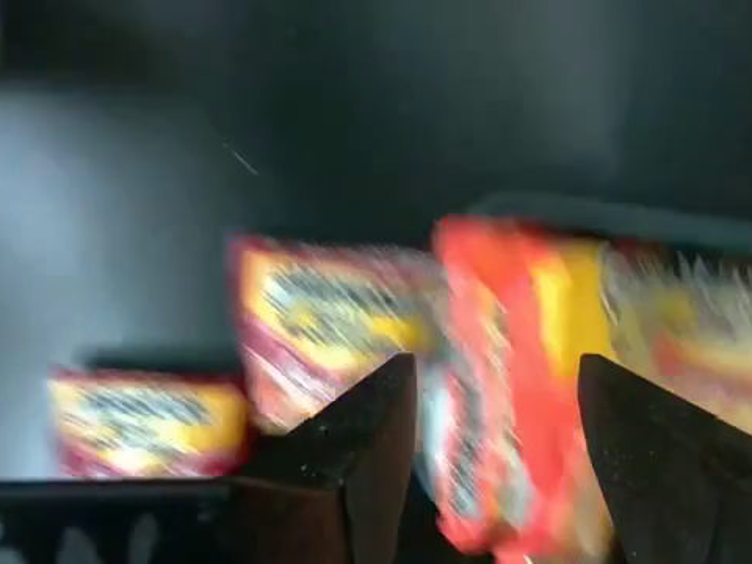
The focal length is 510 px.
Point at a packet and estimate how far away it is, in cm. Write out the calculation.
Location: (151, 423)
Edge pixels: (55, 423), (245, 423)
Size in pixels = 245 − 55 = 190 px
Real size ≈ 12.0 cm
Depth = focal length × real size ÷ size in pixels = 510 × 12.0 ÷ 190 = 32.2 cm
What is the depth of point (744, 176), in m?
0.251
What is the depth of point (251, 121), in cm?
28.5
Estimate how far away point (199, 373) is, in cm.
32.5
